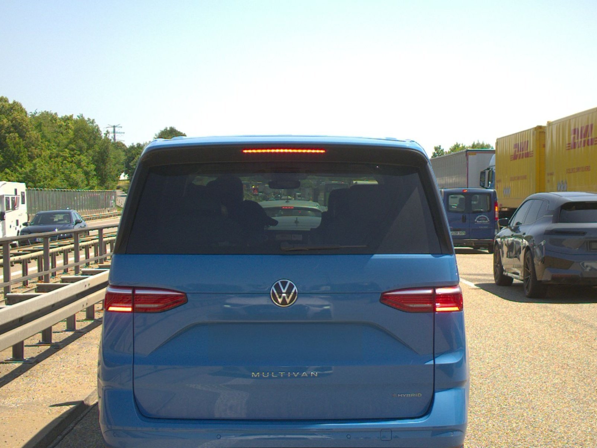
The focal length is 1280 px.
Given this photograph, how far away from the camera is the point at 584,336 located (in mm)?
14807

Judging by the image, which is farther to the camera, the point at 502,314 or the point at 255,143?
the point at 502,314

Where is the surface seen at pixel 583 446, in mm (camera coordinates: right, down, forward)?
(1830, 1419, 8204)

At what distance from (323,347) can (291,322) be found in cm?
20

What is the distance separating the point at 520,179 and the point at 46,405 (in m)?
38.3

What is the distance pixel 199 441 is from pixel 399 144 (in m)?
1.94

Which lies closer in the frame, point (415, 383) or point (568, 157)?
point (415, 383)

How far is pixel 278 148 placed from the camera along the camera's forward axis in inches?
242

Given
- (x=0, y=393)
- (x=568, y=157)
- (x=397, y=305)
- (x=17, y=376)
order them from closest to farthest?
(x=397, y=305), (x=0, y=393), (x=17, y=376), (x=568, y=157)

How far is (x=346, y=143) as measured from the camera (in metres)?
6.59

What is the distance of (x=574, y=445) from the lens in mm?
8211

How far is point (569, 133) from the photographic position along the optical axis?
38.2 m

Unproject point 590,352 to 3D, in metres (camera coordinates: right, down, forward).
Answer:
(2.99, 1.31, 13.06)

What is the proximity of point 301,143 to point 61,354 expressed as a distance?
627 cm

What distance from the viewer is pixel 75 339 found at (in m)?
13.5

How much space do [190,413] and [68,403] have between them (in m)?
3.43

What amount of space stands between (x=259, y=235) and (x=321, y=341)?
0.59 m

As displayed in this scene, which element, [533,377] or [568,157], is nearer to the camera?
[533,377]

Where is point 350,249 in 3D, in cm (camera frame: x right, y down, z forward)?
(25, 12, 615)

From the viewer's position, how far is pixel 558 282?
1967 centimetres

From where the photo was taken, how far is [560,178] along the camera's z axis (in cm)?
3919

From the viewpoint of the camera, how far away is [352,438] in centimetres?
602

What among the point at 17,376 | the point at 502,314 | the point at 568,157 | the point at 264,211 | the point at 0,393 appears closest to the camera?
the point at 264,211
